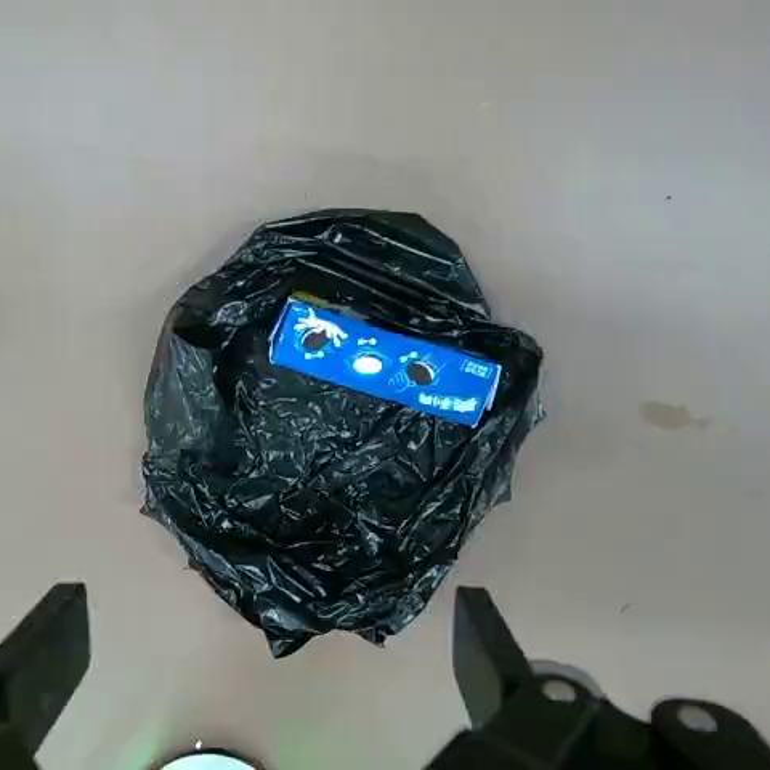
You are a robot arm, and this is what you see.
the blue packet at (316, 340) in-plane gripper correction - 0.4 in to the right; 2.0 in up.
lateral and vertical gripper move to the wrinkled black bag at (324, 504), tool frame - 0.7 in to the right; 4.1 in down.
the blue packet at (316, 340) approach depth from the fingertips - 12.9 in.
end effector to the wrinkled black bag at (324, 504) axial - 16.3 in.
